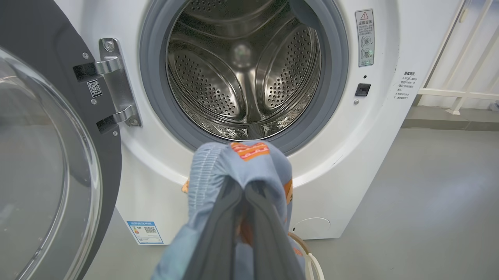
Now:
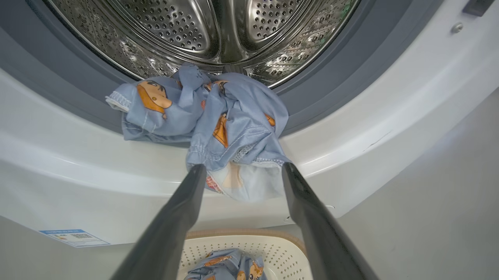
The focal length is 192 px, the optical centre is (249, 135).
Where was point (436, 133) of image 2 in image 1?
[375, 159]
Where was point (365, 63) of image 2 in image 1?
[313, 121]
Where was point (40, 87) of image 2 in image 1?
[176, 130]
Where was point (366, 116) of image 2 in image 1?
[325, 148]
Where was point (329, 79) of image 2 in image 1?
[300, 129]
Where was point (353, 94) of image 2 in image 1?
[312, 136]
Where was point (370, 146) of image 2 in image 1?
[332, 166]
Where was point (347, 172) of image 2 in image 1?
[325, 187]
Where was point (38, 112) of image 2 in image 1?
[170, 140]
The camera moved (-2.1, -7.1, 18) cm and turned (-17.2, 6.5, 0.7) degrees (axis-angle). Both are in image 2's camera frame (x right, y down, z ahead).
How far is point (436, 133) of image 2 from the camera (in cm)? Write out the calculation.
In image 1: (375, 159)
Lens distortion: too large to triangulate
Depth ≈ 22.7 cm
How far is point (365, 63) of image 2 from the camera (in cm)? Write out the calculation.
In image 1: (313, 121)
Lens distortion: small
Corrected for the turn = (313, 121) rotated by (17.2, -6.5, -0.7) degrees = (292, 61)
Parallax in x = 292 − 365 = -73 px
Pixels from centre = 292 − 249 = 43 px
Depth = (focal length × move right − pixels from centre × move ahead) / parallax = (192 × (-2.1) − 43 × 18) / (-73) = (-403.2 − 774) / (-73) = -1177.2 / (-73) = 16.1 cm
